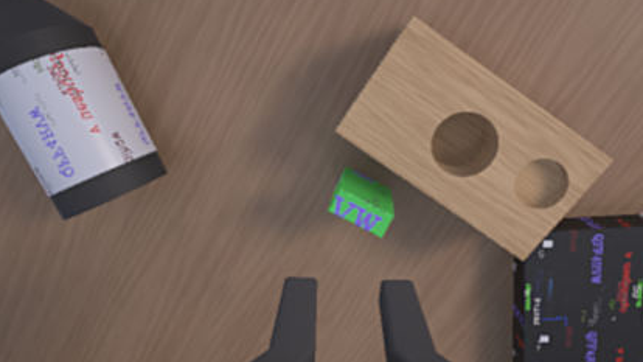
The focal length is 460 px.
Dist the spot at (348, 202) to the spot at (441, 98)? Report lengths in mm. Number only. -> 68
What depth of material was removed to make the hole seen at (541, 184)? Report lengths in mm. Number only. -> 8
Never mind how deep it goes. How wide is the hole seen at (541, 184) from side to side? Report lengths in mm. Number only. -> 26
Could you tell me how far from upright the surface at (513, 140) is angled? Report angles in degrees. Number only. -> 90
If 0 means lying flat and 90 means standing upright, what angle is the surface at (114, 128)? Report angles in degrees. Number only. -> 62
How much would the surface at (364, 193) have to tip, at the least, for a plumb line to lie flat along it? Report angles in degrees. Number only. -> 1
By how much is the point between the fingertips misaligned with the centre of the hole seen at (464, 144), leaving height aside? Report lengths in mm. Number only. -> 57
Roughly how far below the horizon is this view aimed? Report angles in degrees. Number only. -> 74
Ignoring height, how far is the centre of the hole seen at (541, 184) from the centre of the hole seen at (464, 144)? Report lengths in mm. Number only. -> 42
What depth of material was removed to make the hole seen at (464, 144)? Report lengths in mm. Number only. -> 26
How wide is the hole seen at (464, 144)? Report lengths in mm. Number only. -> 32
